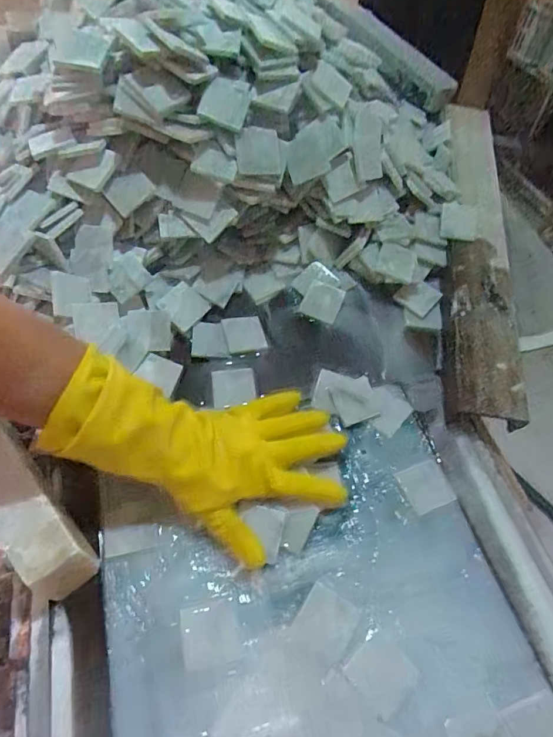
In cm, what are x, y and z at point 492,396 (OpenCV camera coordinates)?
(24.0, 3.1, 50.2)

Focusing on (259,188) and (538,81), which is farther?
(538,81)

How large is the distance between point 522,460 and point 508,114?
93.1cm

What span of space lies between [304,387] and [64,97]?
0.41 m

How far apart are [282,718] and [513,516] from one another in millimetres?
302

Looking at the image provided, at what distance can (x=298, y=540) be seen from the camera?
45.5 cm

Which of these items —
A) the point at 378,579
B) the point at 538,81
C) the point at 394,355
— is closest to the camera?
the point at 378,579

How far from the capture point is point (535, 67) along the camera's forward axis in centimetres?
109.0

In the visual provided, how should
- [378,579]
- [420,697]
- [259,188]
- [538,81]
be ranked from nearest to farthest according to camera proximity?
[420,697] → [378,579] → [259,188] → [538,81]

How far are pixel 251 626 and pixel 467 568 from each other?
216 mm

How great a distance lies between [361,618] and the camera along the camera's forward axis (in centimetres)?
42.3

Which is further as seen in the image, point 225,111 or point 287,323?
point 287,323

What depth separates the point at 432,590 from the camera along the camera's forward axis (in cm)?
43.5

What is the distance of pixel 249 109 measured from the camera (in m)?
0.50

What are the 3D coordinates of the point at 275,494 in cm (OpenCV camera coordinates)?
(-0.1, 12.8, 45.7)

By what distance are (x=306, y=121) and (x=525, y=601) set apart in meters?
0.55

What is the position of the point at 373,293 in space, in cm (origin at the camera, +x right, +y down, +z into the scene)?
(12.8, -10.0, 60.0)

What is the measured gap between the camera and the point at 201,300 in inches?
22.95

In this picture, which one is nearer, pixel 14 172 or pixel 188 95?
pixel 188 95

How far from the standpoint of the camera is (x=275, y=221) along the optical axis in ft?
2.00

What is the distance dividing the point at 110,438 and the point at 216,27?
0.40m

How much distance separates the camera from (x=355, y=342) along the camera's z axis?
0.58 meters

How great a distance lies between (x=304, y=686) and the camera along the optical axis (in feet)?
1.27
